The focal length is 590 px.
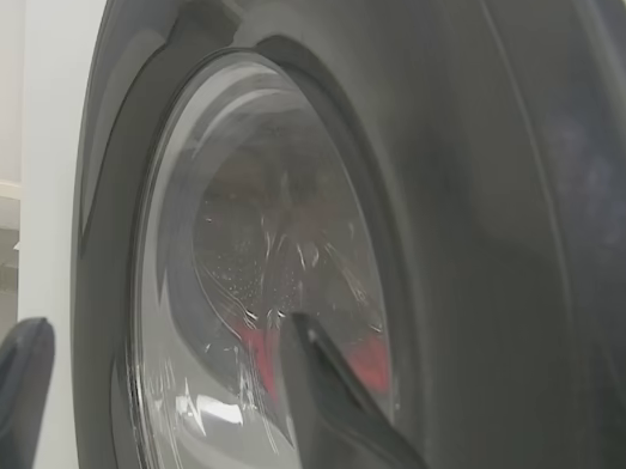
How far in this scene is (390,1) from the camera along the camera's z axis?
13.1 centimetres

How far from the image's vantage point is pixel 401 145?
5.24 inches

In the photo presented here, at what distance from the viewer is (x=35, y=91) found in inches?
17.49

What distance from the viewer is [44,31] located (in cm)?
43.1
